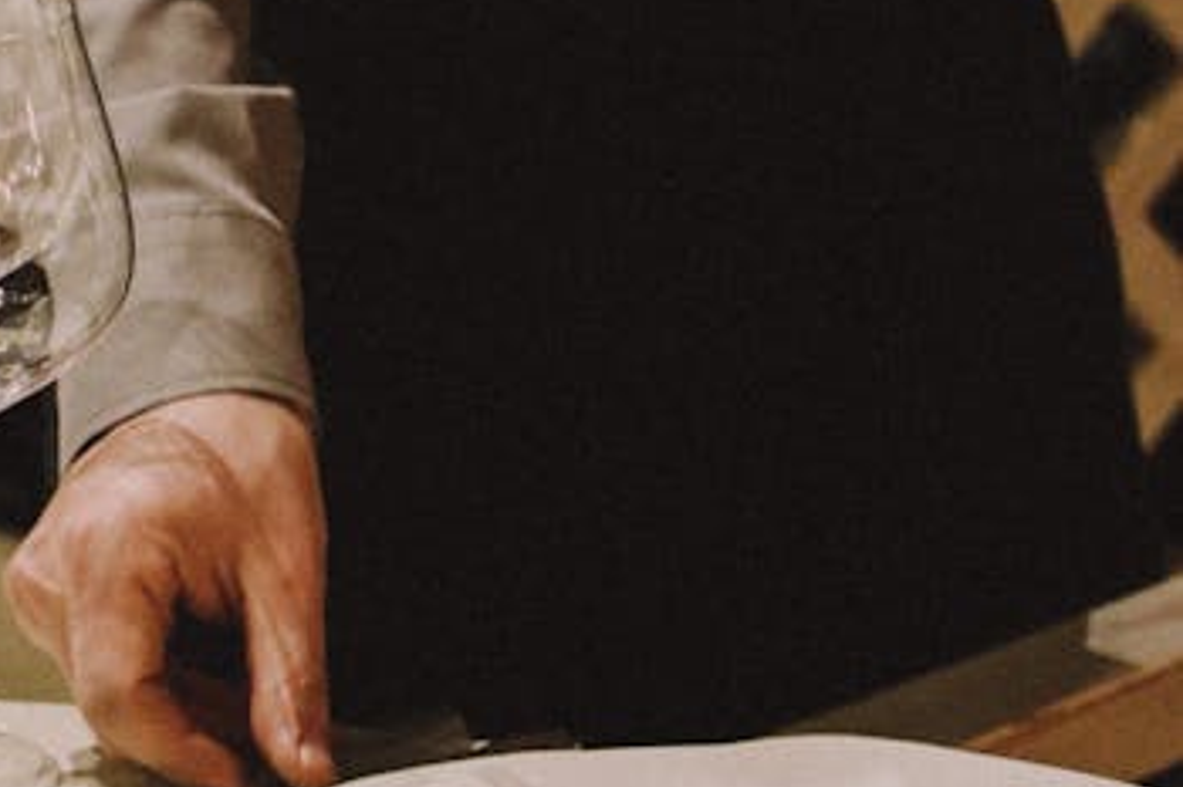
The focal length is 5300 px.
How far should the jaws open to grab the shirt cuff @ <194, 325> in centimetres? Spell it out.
eight centimetres
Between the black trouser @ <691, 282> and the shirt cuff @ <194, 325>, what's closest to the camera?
the shirt cuff
